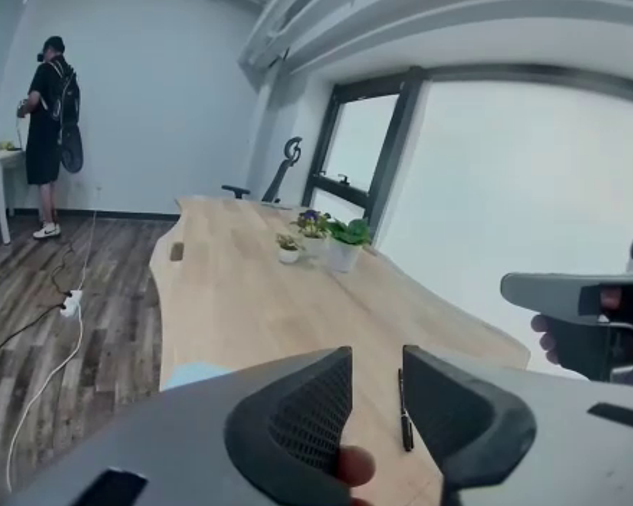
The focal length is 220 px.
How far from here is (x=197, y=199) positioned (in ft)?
3.57

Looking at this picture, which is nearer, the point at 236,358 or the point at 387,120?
the point at 236,358

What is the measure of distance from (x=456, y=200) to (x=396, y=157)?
465 mm

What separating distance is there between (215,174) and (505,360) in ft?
9.93

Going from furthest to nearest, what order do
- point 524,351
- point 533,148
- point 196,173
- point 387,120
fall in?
point 196,173, point 387,120, point 533,148, point 524,351

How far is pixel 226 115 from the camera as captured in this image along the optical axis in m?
2.33

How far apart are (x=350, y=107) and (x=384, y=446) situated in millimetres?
2052

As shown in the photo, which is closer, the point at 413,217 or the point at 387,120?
the point at 413,217

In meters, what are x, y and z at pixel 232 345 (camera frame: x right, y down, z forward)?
(-0.138, 0.146, 0.339)

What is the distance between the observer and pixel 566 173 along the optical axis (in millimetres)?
459

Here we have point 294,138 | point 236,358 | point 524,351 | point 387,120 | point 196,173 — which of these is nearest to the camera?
point 236,358

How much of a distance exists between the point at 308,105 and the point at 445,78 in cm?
118.6

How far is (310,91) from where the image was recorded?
5.410ft

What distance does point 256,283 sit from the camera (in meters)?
0.52

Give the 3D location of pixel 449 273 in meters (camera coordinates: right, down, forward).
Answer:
(0.659, 0.112, 0.950)

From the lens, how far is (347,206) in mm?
1613

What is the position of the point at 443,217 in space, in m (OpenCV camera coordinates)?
(0.643, -0.182, 0.971)

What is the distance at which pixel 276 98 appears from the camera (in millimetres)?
2158

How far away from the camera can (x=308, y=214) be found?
687 millimetres

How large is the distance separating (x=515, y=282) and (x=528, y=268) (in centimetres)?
87.1

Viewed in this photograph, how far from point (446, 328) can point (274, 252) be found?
0.55 meters

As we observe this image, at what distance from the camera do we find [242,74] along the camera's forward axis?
217.0 cm

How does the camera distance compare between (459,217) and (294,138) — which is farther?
(294,138)
